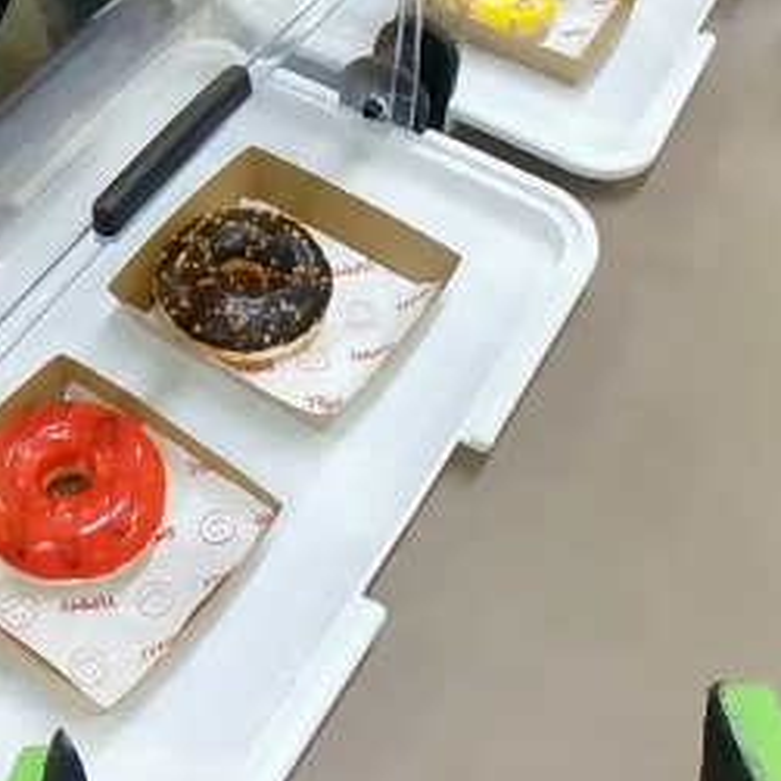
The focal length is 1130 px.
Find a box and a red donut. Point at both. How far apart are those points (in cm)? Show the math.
Box: pixel (368, 328), depth ≈ 59.8 cm
Red donut: pixel (70, 477), depth ≈ 51.8 cm
Offset across the image ≈ 16.2 cm
Depth offset = 59.8 - 51.8 = 8.0 cm
Straight-line distance = sqrt(offset across the image^2 + depth offset^2) = sqrt(16.2^2 + 8.0^2) = 18.1 cm
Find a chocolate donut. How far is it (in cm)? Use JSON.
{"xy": [244, 281], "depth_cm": 58.5}
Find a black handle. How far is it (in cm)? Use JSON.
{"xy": [228, 88], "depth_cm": 42.2}
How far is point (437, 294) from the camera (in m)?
0.59
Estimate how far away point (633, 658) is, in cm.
51.8
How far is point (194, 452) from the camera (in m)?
0.55
